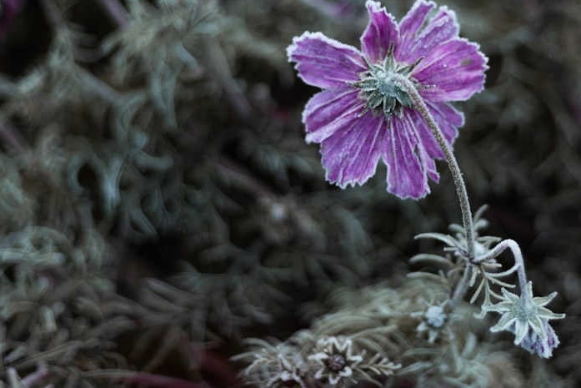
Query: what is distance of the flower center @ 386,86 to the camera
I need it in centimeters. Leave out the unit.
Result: 28.7
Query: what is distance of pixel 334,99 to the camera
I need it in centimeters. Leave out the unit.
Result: 29.3
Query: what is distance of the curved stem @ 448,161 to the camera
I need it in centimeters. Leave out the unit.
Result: 26.4
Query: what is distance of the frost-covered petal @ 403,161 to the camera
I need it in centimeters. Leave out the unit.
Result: 28.7
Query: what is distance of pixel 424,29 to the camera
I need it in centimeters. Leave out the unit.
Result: 29.5
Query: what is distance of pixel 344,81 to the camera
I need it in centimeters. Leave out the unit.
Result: 29.1
